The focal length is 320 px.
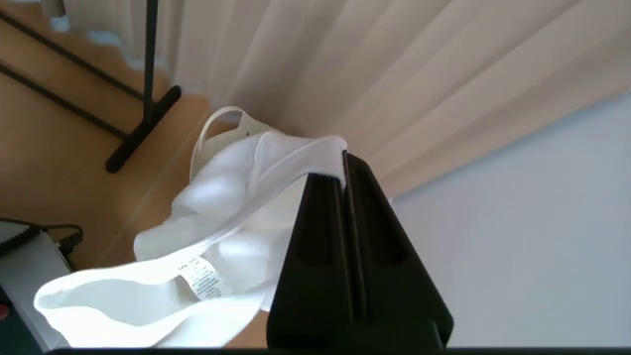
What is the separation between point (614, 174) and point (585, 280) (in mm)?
220

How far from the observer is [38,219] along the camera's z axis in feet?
3.003

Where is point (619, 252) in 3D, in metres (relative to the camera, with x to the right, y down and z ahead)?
(0.546, 0.135, 0.568)

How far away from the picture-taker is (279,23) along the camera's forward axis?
35.52 inches

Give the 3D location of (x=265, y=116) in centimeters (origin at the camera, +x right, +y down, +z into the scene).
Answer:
(-19.7, -24.1, 127.0)

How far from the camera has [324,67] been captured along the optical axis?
0.970 meters

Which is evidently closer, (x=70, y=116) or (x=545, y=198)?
(x=545, y=198)

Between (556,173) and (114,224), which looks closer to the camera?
(556,173)

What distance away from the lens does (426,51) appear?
0.807 m

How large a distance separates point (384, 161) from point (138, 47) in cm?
100.8

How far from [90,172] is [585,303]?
1320 mm

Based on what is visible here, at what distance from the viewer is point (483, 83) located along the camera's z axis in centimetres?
81.9

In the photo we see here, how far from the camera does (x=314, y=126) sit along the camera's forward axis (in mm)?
1226

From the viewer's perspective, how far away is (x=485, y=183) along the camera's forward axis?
2.941ft

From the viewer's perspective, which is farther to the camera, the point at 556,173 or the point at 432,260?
the point at 432,260

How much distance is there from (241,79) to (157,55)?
12.83 inches

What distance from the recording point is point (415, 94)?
3.062 feet

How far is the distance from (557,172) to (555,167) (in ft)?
0.050

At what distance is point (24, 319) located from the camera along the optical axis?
2.146 feet

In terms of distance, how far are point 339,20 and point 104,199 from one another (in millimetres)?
896

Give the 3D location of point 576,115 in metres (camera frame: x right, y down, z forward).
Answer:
(0.617, -0.146, 0.747)
